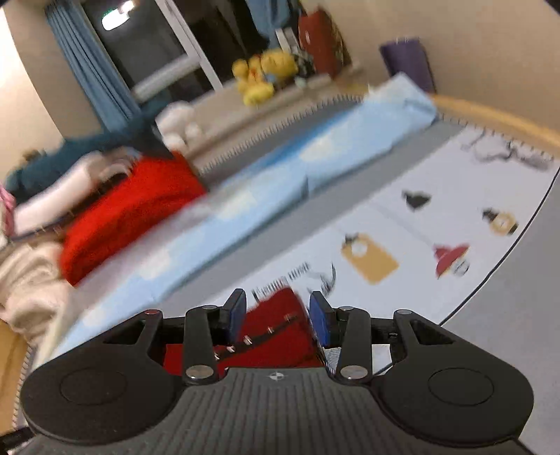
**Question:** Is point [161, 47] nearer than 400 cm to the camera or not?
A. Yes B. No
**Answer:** A. Yes

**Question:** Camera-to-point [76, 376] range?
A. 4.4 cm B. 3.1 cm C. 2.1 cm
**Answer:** A. 4.4 cm

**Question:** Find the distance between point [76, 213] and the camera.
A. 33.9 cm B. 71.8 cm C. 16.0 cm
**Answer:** B. 71.8 cm

